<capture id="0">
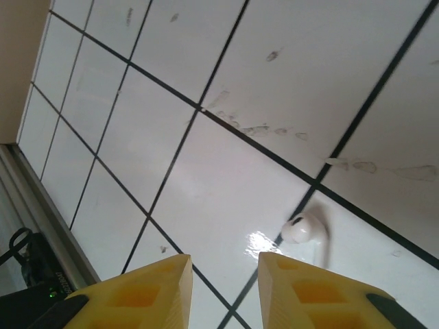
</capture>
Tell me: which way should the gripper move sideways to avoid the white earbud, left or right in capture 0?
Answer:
Left.
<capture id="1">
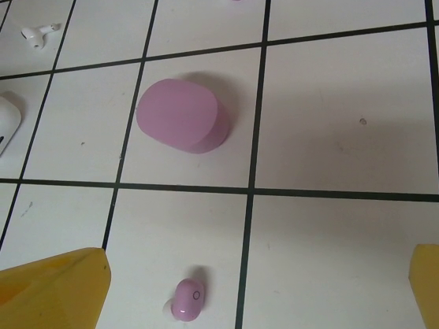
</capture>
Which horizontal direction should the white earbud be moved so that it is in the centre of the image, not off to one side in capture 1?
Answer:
Right.
